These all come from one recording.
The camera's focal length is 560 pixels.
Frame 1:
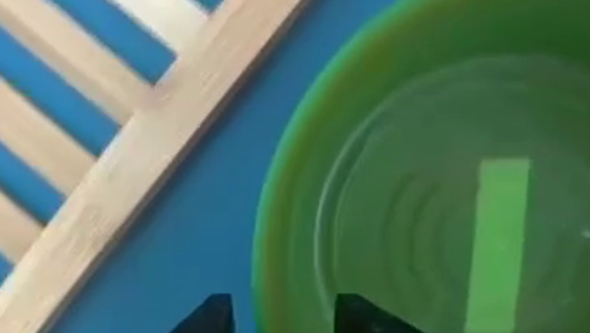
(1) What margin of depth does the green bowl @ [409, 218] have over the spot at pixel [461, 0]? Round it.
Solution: 2 cm.
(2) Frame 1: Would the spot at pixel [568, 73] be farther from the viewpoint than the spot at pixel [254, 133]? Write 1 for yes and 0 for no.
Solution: 0
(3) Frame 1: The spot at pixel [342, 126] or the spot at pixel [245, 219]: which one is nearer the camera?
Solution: The spot at pixel [342, 126].
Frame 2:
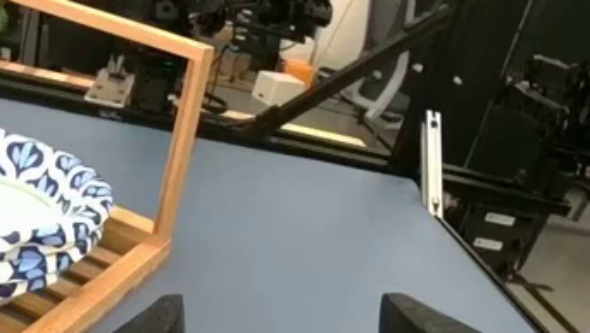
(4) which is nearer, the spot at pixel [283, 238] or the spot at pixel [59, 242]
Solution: The spot at pixel [59, 242].
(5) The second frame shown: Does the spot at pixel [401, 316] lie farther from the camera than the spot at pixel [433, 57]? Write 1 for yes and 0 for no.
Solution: 0
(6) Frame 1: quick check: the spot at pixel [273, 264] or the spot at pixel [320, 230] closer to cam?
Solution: The spot at pixel [273, 264].
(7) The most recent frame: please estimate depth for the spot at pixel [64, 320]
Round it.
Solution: 31 cm.
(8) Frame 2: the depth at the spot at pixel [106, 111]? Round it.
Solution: 72 cm.
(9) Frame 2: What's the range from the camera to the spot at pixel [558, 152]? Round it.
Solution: 92 cm.
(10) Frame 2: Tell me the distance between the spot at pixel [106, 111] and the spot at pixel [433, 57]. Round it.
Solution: 44 cm.
